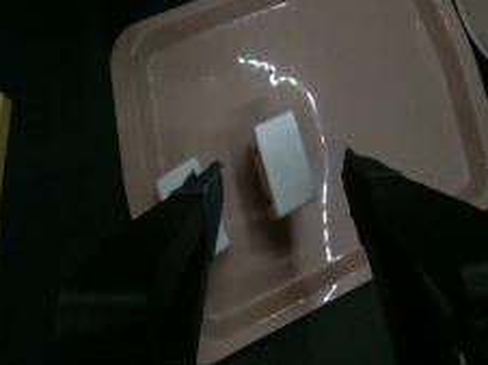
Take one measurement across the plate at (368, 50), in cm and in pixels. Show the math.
Real span ≈ 23.1 cm
Edge pixels: (131, 212), (474, 58)
Span in the image = √((474 - 131)² + (212 - 58)²) = 376 px
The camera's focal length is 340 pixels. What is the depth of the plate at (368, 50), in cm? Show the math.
Depth = focal length × real span / span in the image = 340 × 23.1 / 376 = 20.9 cm
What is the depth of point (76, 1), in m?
0.21
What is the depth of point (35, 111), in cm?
19.5
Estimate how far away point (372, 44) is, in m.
0.23
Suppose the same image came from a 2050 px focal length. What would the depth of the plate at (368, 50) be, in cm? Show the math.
Depth = focal length × real span / span in the image = 2050 × 23.1 / 376 = 125.9 cm
